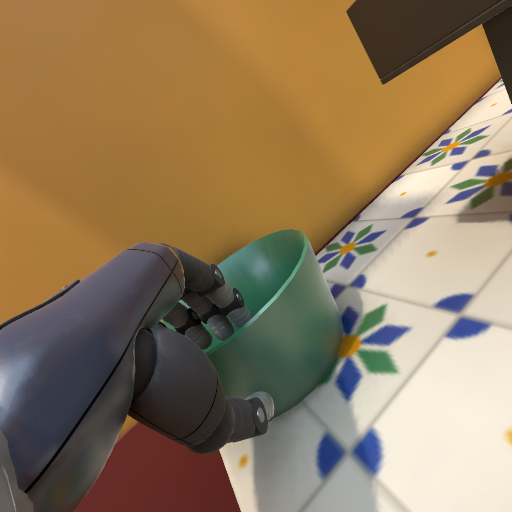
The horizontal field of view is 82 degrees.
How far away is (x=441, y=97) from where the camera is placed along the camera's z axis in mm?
466

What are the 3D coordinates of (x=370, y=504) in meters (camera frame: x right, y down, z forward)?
(0.054, 0.116, 0.136)

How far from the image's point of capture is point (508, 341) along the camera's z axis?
0.16 metres

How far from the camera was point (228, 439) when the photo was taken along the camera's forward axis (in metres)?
0.12

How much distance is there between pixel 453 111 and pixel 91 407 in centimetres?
61.2

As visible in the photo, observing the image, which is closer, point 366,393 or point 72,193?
point 366,393

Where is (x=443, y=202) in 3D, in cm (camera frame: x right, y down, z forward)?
(19.5, -5.6, 30.4)

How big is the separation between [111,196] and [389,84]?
0.41 metres

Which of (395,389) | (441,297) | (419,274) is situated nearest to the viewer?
(395,389)

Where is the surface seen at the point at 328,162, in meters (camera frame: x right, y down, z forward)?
(0.099, -0.128, 0.399)

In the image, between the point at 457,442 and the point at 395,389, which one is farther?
the point at 395,389

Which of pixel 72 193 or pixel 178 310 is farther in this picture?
pixel 72 193

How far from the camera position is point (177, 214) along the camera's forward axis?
1.089 ft

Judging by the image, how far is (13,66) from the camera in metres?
0.27

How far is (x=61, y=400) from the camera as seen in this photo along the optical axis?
6.3cm

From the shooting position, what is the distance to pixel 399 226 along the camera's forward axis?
1.048ft

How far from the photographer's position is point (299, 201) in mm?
387

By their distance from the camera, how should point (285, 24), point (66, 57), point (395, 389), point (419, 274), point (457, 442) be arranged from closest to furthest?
point (457, 442) < point (395, 389) < point (419, 274) < point (66, 57) < point (285, 24)

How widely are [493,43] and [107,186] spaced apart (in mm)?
327

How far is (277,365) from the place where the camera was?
7.54 inches

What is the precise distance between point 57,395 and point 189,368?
0.130 ft

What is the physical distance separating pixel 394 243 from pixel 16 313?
0.38 m

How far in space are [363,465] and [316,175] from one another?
0.33m
